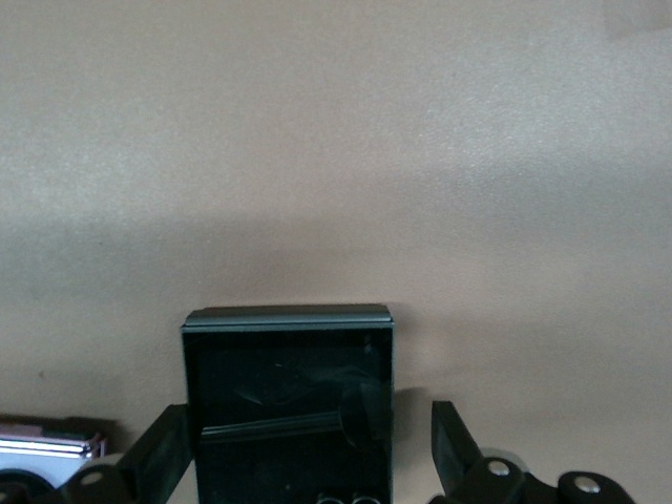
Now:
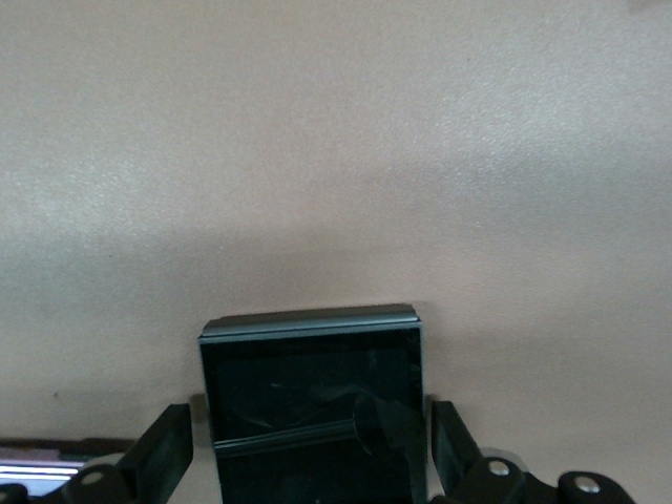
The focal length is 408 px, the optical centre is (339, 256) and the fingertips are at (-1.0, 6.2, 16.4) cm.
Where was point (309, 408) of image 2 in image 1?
[288, 400]
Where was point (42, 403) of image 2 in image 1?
[27, 382]
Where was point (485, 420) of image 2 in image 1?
[465, 409]
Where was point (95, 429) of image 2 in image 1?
[77, 409]
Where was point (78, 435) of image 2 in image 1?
[61, 413]
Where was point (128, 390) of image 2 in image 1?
[112, 372]
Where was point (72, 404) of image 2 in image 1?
[57, 384]
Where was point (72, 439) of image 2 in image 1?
[55, 417]
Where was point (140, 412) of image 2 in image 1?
[122, 394]
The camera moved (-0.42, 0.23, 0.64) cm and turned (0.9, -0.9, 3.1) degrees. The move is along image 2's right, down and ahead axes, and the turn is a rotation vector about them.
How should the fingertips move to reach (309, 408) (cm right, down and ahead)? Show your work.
Same point in image 1: (288, 400)
Lens distortion: small
Without the rotation = (288, 400) rotated by (-0.9, 0.9, -3.1) degrees = (302, 409)
Disparity in x = 302 − 309 = -7 px, too small to triangulate
Depth ≈ 13.3 cm
Right of the camera = (x − centre x) × depth / focal length = (309 − 339) × 13.3 / 408 = -1.0 cm
Down from the camera = (y − centre y) × depth / focal length = (408 − 256) × 13.3 / 408 = 5.0 cm
Offset = (right, down, depth) − fingertips = (-1.0, 5.0, 13.3) − (-1.0, 6.2, 16.4) = (0.0, -1.2, -3.1) cm
Between the fingers? maybe
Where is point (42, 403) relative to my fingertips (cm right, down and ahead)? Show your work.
Same point in image 1: (27, 382)
Lens distortion: small
Without the rotation = (27, 382) rotated by (-0.9, 0.9, -3.1) degrees = (43, 404)
Disparity in x = 43 − 42 = 1 px, too small to triangulate
Depth ≈ 14.5 cm
Right of the camera ≈ -10.7 cm
Down from the camera ≈ 5.3 cm
Offset = (right, down, depth) − fingertips = (-10.7, 5.3, 14.5) − (-1.0, 6.2, 16.4) = (-9.7, -0.9, -1.9) cm
Between the fingers? no
